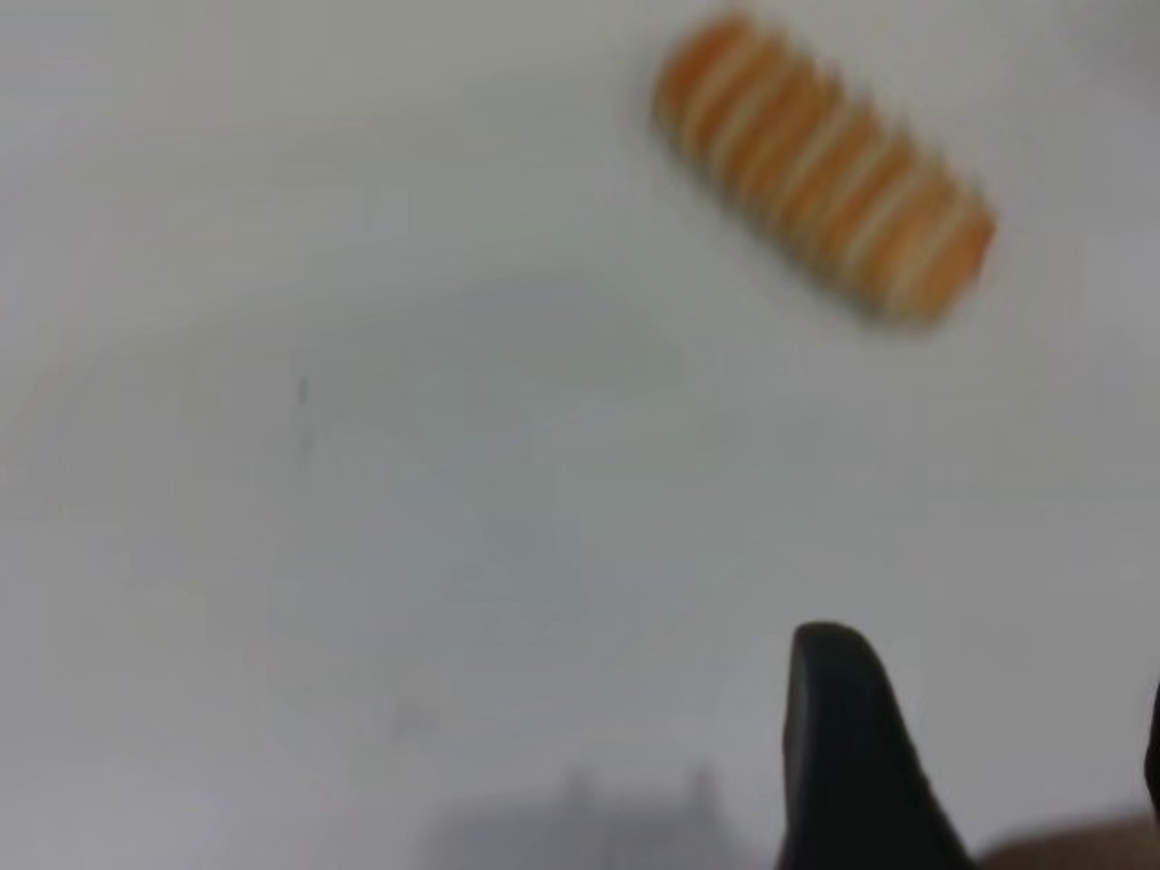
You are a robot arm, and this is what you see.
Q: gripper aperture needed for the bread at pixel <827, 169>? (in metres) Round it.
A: Roughly 0.06 metres.
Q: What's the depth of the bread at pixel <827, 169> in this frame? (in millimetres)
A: Depth: 394 millimetres.
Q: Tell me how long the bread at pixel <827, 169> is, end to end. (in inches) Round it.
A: About 5 inches, I think.
